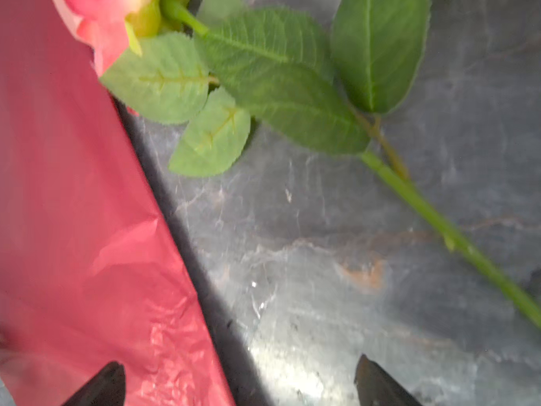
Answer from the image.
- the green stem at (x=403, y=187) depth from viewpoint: 4.3 in
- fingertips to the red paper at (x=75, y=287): 6.6 in
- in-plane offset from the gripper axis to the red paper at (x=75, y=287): 4.9 in to the left, 1.7 in down
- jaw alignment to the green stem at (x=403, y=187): 2.7 in to the right, 2.0 in up
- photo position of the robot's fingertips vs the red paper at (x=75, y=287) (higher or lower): lower
